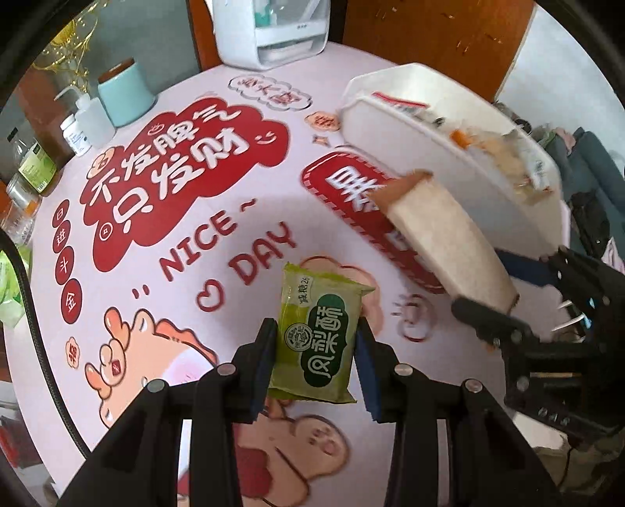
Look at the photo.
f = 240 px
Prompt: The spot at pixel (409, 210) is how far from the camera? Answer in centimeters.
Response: 13.0 centimeters

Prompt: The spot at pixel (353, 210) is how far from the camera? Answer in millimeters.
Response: 247 millimeters

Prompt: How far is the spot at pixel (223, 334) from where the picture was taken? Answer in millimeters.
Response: 193 millimeters

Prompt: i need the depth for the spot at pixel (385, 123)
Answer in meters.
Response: 0.216 meters

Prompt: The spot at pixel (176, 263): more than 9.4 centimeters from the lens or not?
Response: yes

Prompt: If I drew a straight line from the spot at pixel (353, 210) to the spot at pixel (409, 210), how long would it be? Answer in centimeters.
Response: 12.1 centimeters

